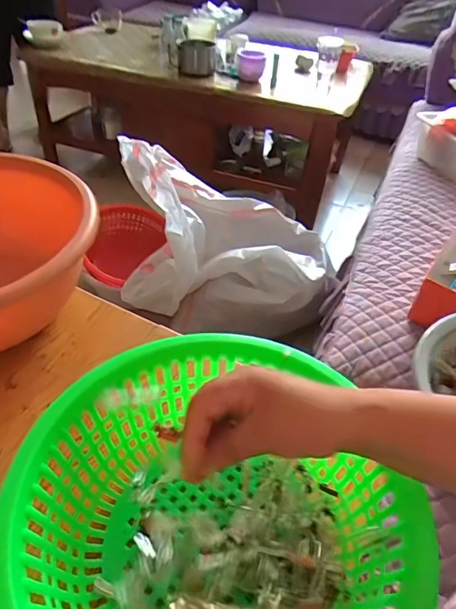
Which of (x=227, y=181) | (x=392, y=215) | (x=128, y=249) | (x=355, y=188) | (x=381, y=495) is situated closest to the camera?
(x=381, y=495)

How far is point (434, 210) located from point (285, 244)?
0.423 metres

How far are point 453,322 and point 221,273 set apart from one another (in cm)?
67.4

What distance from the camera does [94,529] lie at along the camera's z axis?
423 millimetres

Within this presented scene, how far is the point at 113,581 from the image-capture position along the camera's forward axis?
1.304ft

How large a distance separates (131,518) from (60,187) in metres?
0.469

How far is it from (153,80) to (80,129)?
2.455 ft

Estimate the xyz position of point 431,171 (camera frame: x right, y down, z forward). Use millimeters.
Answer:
(585, -383, 1277)

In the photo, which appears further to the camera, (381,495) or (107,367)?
(107,367)

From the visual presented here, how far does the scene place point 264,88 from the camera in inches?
62.02

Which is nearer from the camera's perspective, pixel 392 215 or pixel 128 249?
pixel 392 215

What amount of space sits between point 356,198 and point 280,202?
2.180ft

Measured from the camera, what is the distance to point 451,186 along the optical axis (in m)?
1.192

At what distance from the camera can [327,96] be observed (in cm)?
167.6

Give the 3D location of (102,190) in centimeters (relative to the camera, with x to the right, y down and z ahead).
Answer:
(-55.5, -50.5, 196.3)

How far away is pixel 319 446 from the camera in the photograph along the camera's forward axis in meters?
0.305

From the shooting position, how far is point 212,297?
46.77 inches

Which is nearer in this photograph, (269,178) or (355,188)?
(269,178)

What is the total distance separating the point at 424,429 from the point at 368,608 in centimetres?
15.4

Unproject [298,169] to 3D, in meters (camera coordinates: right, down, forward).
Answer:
(0.294, -0.562, 1.859)

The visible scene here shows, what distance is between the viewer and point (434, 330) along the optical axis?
2.129 ft

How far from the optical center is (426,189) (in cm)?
118.9

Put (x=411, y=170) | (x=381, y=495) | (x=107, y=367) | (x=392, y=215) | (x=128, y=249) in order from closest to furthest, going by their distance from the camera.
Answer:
(x=381, y=495) → (x=107, y=367) → (x=392, y=215) → (x=411, y=170) → (x=128, y=249)
